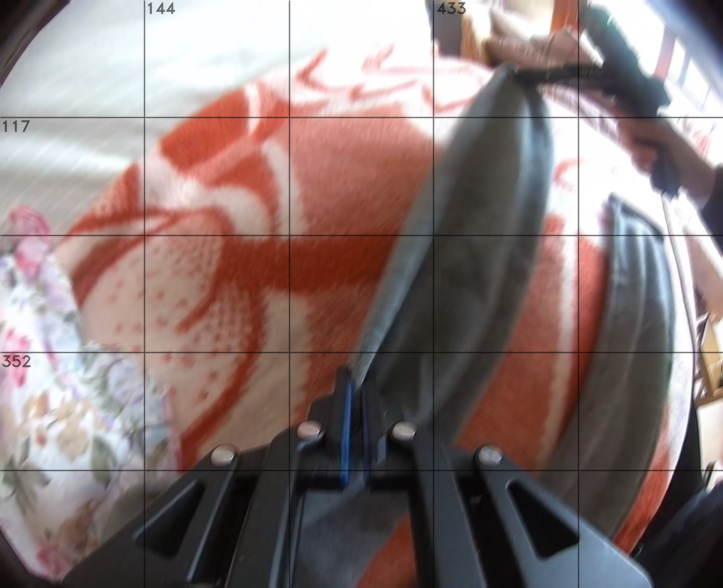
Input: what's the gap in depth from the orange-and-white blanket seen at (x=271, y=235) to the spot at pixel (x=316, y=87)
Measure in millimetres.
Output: 97
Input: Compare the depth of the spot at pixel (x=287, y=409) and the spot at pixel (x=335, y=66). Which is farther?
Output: spot at pixel (x=335, y=66)
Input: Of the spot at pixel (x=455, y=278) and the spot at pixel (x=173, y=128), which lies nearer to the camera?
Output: spot at pixel (x=455, y=278)
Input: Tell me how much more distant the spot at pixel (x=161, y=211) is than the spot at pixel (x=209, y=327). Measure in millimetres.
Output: 41
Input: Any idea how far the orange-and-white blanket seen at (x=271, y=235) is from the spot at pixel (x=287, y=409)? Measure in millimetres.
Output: 125
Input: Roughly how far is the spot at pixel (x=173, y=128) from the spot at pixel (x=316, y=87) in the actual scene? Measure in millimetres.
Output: 203
